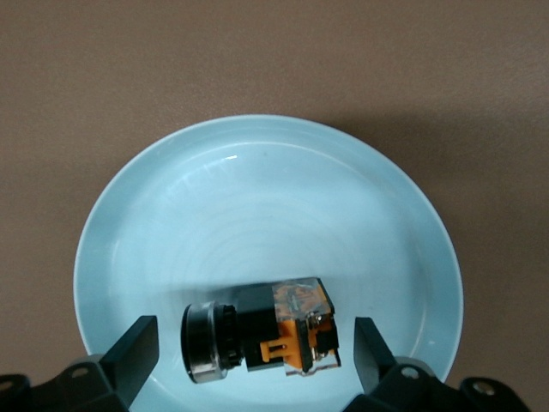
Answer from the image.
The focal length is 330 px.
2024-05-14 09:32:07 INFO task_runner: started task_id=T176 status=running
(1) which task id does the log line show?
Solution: T176
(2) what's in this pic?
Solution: A black and orange electrical part, which looks like a push-button switch, lying on a light blue plate between two black gripper fingers.
(3) If I want the jaws centered on the light blue plate at 256,188 vertically in the wrist view, how far up or down do I go? Give it in centimetres.
Solution: 7.3cm up
(4) In the left-right direction, how far is the orange switch at 266,330 from the fingers? Give it in centimetres.
Solution: 0.6cm to the right
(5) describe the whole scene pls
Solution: A round, light blue plate sits on a plain brown surface. On it, toward the bottom of the view, lies a component with a black cylindrical end, an orange section and a clear housing. Two black gripper fingers reach in from the lower left and lower right.
